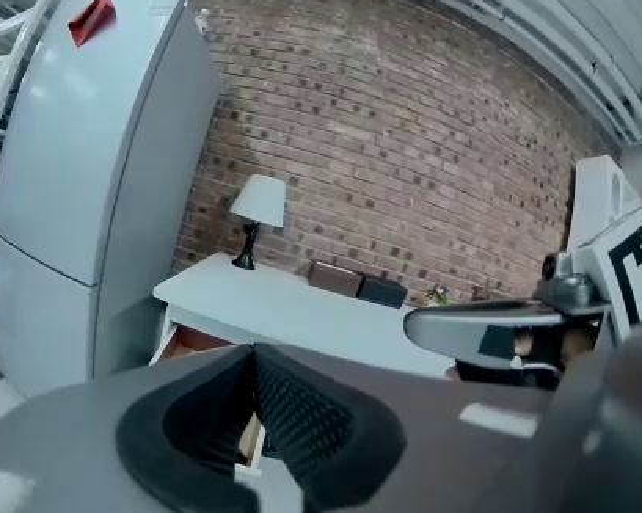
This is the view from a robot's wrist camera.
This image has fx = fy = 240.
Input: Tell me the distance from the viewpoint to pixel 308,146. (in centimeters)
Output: The depth is 101.7 cm.
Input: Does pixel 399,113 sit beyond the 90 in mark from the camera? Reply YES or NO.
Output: NO
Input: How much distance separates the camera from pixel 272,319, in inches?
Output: Estimated at 22.4 in.
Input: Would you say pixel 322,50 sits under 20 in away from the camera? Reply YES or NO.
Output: NO
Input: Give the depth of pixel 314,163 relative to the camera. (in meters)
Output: Its depth is about 1.034 m.
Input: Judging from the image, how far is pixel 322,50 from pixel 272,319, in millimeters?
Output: Roughly 1246 mm in a straight line.
